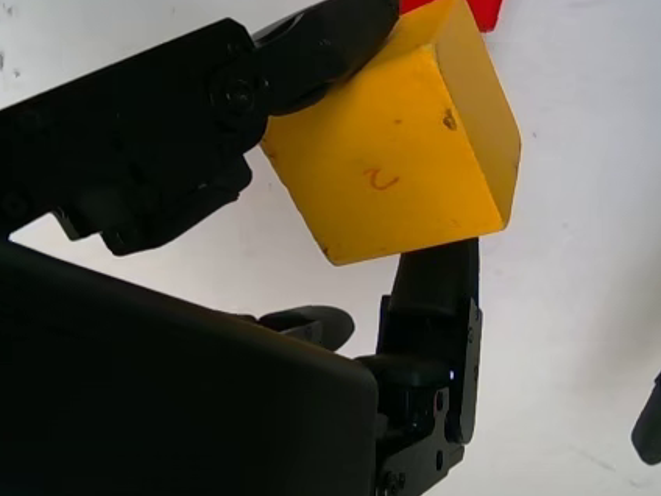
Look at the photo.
The distance between the camera and the spot at pixel (150,19) comes out to 0.241m.
The spot at pixel (591,8) appears at a camera distance of 0.241m.
The distance from the camera to the spot at pixel (653,133) is 0.284m.
The spot at pixel (203,289) has a depth from the camera of 0.359m.
